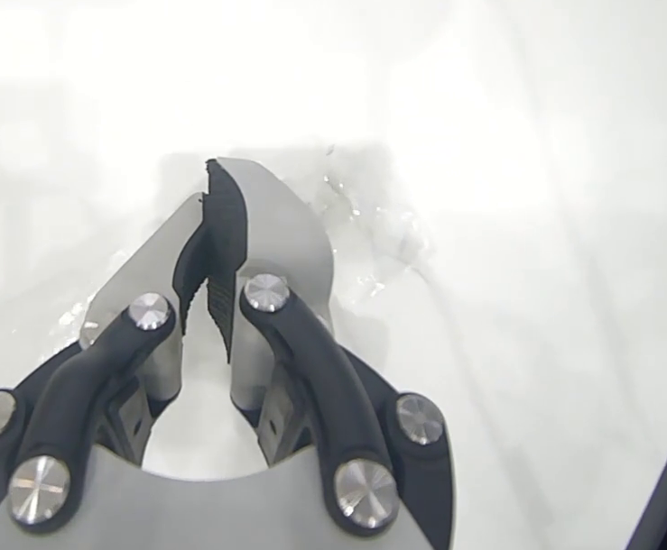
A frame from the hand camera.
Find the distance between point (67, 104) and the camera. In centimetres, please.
about 11.3 cm
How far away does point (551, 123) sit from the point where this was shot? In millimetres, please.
about 134 mm
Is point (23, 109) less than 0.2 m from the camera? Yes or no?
yes
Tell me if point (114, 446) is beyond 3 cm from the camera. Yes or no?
yes
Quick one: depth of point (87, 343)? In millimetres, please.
about 77 mm
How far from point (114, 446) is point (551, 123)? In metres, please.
about 0.139 m
